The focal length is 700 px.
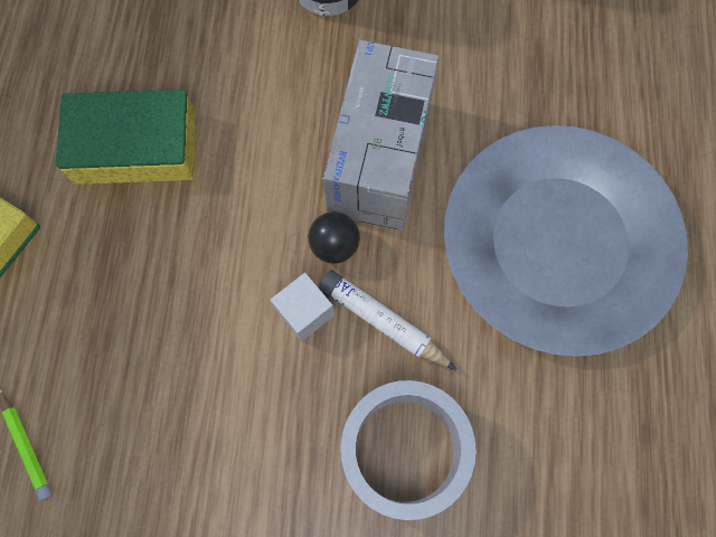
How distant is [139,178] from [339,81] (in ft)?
0.652

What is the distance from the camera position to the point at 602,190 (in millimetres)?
601

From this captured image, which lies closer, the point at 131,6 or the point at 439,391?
the point at 439,391

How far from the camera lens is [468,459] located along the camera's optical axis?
496 millimetres

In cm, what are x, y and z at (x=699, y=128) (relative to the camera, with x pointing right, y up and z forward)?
(31.0, 12.7, 62.3)

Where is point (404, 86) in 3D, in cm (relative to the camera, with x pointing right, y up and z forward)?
(3.7, 14.4, 55.0)

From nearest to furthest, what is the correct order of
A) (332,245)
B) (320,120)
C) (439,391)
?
(439,391) < (332,245) < (320,120)

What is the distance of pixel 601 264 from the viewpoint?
1.911 ft

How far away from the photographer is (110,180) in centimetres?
60.6

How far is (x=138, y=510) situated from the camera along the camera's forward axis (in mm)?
534

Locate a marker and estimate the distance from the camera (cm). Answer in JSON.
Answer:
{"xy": [383, 318], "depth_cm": 55.6}

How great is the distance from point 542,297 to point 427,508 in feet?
0.652

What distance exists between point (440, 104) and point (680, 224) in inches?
9.15

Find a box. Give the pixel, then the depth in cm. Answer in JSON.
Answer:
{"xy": [379, 134], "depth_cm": 53.8}

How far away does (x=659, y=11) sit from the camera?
0.659 m

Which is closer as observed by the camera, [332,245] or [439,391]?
[439,391]

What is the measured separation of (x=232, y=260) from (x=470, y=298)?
0.202 metres

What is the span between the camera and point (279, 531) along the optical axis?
1.734 feet

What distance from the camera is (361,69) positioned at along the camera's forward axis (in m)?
0.555
